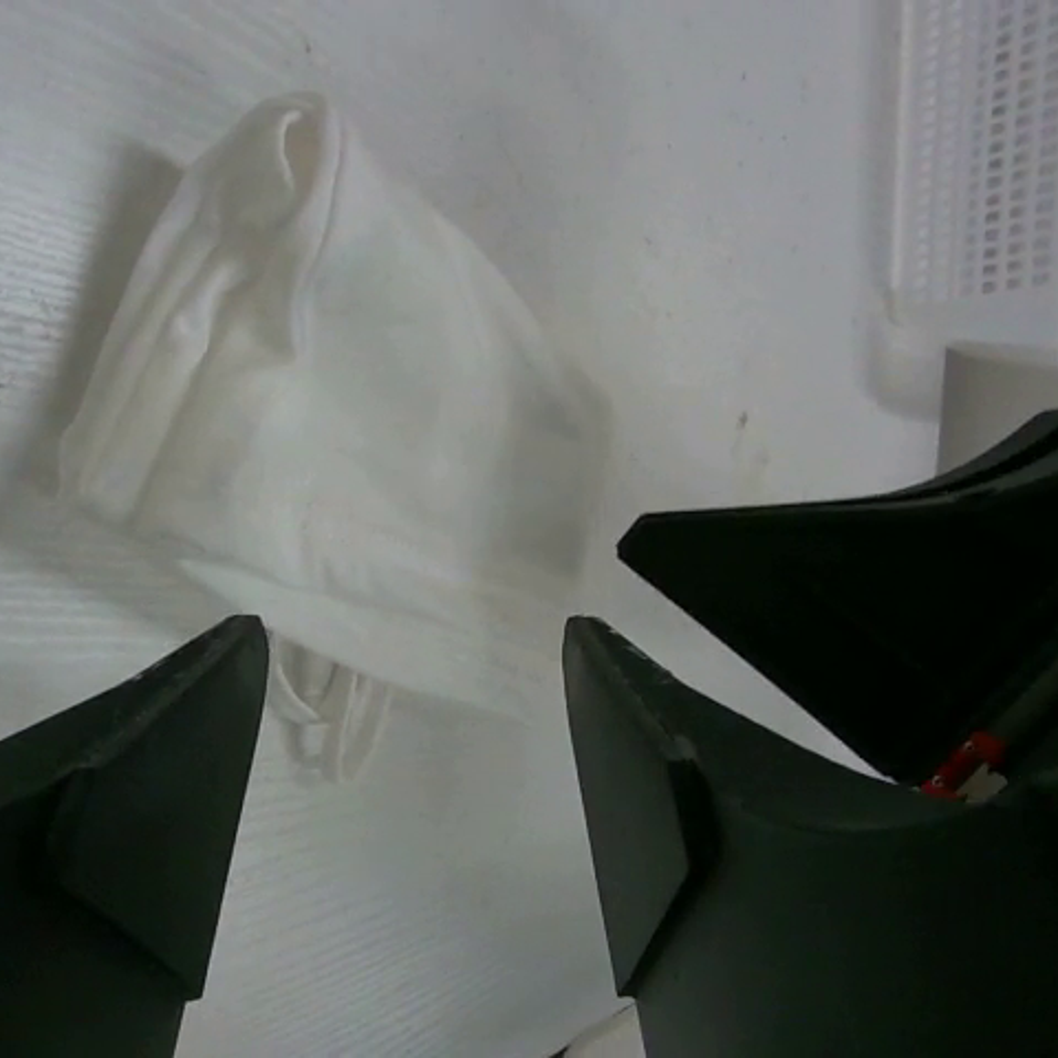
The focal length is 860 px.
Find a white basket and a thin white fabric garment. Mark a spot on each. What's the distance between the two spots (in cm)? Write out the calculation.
White basket: at (1019, 89), depth: about 50.7 cm
Thin white fabric garment: at (333, 417), depth: about 20.0 cm
Difference in the image plane: about 44.3 cm
Depth difference = 50.7 - 20.0 = 30.7 cm
Total distance = sqrt(difference in the image plane^2 + depth difference^2) = sqrt(44.3^2 + 30.7^2) = 53.9 cm
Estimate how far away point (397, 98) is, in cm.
24.1
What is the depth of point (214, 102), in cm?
20.0
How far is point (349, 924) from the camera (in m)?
0.249
